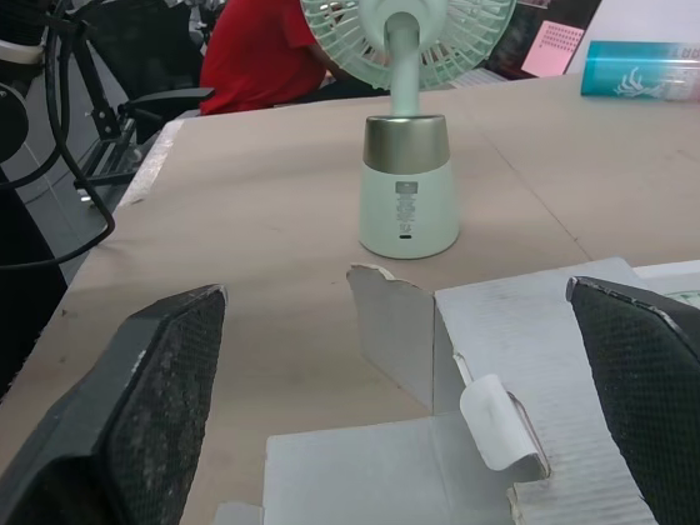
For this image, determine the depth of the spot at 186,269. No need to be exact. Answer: 38 cm.
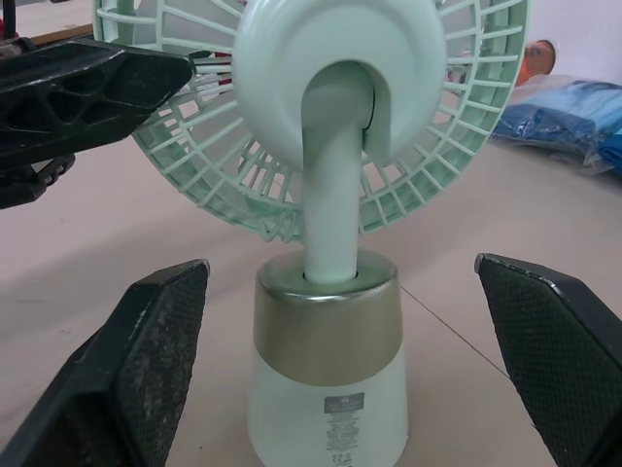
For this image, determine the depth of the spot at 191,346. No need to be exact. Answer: 9 cm.
